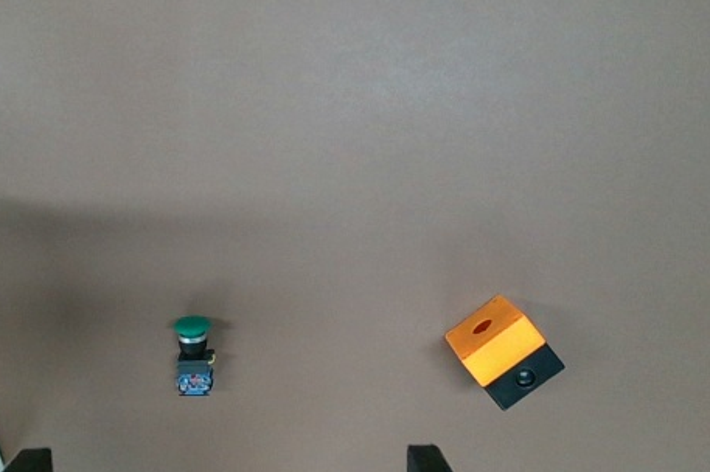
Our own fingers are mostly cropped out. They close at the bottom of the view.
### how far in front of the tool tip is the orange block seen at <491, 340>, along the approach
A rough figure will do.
38 cm

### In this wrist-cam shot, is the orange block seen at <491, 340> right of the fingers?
Yes

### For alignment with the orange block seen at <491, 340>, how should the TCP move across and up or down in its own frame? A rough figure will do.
Right by 22 cm, down by 8 cm

